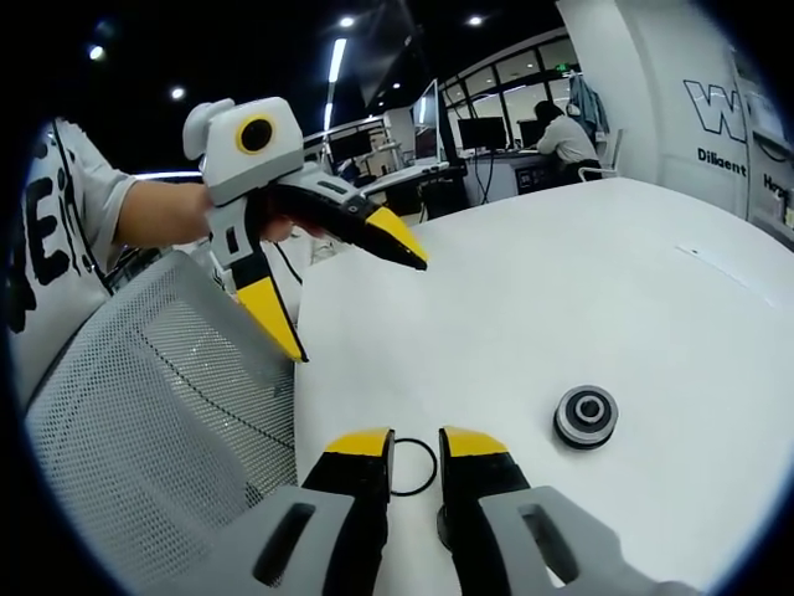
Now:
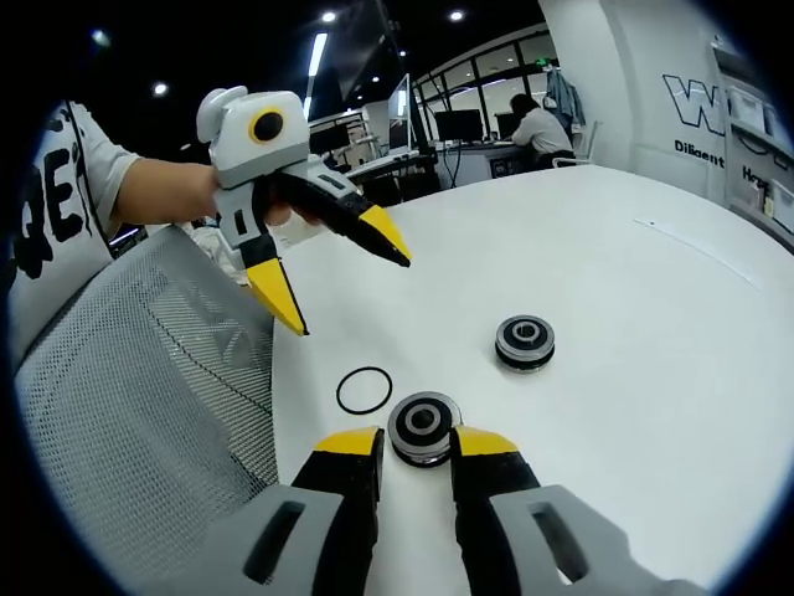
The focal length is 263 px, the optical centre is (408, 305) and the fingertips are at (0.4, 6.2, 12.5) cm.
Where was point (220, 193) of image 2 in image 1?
[212, 210]
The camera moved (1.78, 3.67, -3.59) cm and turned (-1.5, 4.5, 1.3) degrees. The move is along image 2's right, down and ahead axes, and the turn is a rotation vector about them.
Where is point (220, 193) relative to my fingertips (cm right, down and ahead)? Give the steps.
Same point in image 1: (212, 210)
Lens distortion: too large to triangulate
Estimated depth ≈ 14.5 cm
Right of the camera ≈ -14.0 cm
Down from the camera ≈ -8.3 cm
Offset = (right, down, depth) − fingertips = (-14.0, -8.3, 14.5) − (0.4, 6.2, 12.5) = (-14.4, -14.5, 2.0) cm
If I closed now, would that point be between the fingertips? no
